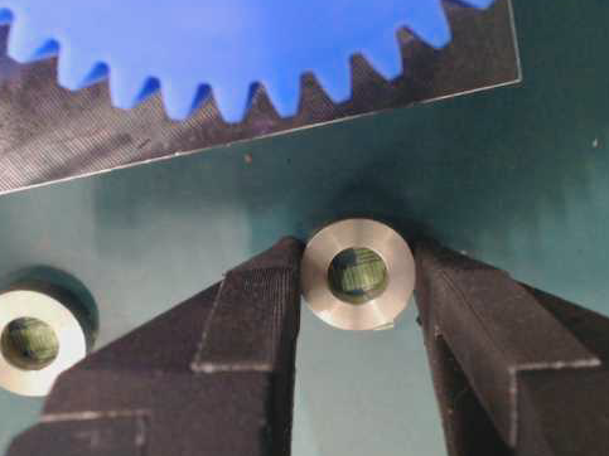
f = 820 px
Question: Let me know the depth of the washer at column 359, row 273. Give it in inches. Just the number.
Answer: 6.7

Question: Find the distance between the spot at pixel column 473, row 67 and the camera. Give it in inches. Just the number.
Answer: 5.4

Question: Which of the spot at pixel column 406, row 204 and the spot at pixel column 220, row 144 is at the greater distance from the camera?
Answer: spot at pixel column 406, row 204

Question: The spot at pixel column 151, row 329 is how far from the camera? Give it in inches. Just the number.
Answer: 4.2

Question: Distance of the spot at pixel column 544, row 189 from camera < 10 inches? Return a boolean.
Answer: True

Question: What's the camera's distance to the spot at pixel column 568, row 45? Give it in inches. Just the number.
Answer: 6.2

